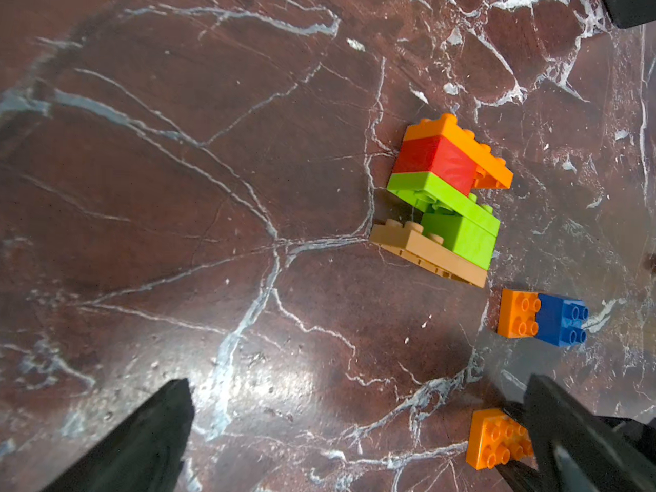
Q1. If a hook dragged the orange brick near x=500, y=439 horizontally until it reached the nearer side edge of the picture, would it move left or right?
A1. right

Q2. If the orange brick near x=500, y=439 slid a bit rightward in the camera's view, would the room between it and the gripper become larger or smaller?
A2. larger

